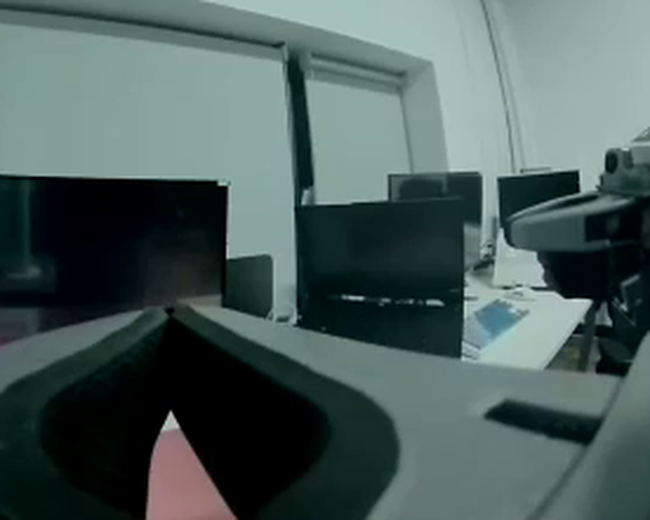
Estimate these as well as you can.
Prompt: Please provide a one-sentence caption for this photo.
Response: A camera on a gripper looks out over an office with dark screens on pale desks.

Prompt: In this image, is the dark monitor near (74, 255) over 100 centimeters away from the camera? Return a boolean.
Response: false

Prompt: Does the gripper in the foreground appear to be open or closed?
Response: It appears closed, with the tips meeting.

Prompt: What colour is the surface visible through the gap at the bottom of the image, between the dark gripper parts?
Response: Pink

Prompt: The surface at (27, 318) to the surface at (415, 177), how far? Roughly is fine.
Response: 113 centimeters

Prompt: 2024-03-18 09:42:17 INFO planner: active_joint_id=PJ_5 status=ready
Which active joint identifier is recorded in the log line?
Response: The log line records the active joint identifier as PJ_5.

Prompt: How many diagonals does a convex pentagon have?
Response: A convex pentagon has five diagonals.

Prompt: Can you estimate how far the surface at (469, 243) is from the dark monitor near (74, 255)? Roughly is fine.
Response: 144 centimeters

Prompt: Say the depth of the surface at (156, 52). Roughly is fine.
Response: 89 centimeters

